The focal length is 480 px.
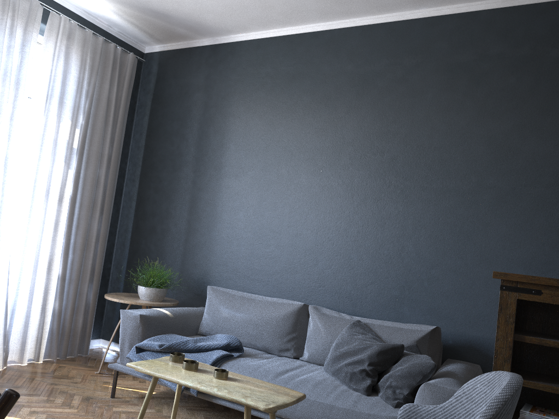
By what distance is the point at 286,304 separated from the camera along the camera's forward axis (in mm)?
3413

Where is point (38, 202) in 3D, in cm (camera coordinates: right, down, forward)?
(-188, -12, 378)

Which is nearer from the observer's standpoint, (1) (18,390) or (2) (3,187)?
(1) (18,390)

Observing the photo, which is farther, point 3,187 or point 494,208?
point 3,187

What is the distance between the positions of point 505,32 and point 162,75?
120 inches

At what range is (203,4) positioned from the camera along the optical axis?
385cm

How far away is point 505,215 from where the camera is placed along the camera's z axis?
3084 mm

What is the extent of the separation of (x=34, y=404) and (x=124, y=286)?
5.59ft

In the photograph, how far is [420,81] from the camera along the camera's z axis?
3467 mm

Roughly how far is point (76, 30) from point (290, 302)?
110 inches

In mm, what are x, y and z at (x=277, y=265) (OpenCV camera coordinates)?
(-19, 387, 3842)

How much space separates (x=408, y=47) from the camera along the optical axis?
11.6 feet

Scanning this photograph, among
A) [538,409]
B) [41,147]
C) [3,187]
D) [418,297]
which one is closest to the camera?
[538,409]

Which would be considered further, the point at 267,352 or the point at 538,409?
the point at 267,352

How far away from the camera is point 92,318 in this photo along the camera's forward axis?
14.2ft

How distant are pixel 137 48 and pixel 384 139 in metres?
2.75

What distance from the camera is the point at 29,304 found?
380 centimetres

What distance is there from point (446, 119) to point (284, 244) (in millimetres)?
1506

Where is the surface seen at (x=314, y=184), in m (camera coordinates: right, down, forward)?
(0.27, -0.26, 3.77)

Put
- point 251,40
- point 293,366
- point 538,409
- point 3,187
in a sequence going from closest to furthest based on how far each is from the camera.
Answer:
point 538,409 < point 293,366 < point 3,187 < point 251,40

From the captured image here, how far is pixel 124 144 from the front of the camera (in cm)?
476

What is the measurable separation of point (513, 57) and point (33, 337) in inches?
162

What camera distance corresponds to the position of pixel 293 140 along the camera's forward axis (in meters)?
3.92
